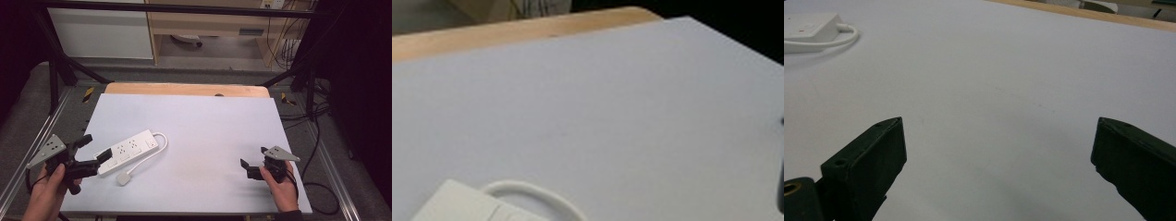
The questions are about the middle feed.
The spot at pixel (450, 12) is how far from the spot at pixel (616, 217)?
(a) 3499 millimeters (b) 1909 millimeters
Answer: b
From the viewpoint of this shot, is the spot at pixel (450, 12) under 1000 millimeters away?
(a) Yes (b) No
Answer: b
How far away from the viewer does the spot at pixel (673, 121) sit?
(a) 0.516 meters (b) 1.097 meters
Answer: a
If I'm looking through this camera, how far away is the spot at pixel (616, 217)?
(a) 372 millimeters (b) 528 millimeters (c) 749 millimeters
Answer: a
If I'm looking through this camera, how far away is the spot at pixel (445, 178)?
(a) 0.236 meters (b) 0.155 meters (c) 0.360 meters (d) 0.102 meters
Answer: c
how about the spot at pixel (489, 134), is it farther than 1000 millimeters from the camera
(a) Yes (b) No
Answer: b
